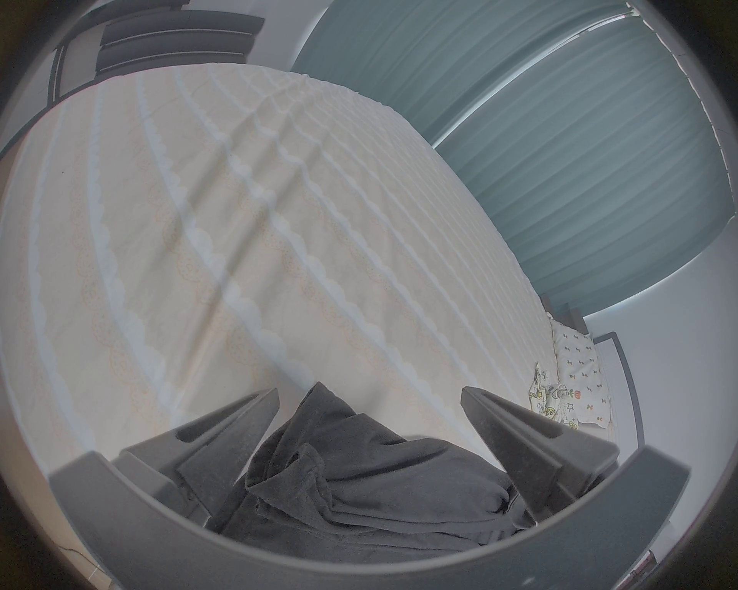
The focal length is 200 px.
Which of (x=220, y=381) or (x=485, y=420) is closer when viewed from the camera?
(x=485, y=420)

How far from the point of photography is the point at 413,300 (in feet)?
0.817

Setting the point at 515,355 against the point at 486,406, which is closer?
the point at 486,406

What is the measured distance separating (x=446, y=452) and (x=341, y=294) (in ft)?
0.649

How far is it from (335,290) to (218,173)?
17.3 centimetres

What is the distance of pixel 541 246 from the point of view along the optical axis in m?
1.136

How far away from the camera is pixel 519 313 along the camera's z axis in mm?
577

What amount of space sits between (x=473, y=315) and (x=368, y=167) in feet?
1.105

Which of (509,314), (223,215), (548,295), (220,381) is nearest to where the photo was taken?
(220,381)

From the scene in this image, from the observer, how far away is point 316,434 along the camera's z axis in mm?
119

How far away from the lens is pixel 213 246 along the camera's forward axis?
131mm

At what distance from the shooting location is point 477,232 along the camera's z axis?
2.032 feet

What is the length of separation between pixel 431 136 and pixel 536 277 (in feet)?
4.276

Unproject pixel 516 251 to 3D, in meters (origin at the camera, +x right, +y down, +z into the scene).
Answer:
(1.098, -0.324, 1.261)

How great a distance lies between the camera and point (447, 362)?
0.244 metres

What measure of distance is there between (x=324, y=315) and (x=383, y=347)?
0.223ft

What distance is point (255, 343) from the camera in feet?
0.417

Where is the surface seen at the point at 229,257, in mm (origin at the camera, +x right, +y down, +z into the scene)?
(-109, -30, 136)

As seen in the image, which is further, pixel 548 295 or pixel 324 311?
pixel 548 295

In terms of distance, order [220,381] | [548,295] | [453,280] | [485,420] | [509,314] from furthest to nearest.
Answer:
[548,295], [509,314], [453,280], [220,381], [485,420]

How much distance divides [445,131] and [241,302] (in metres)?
1.527

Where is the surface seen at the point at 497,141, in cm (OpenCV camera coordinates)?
(81.0, -96.7, 91.5)

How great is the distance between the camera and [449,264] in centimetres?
36.0
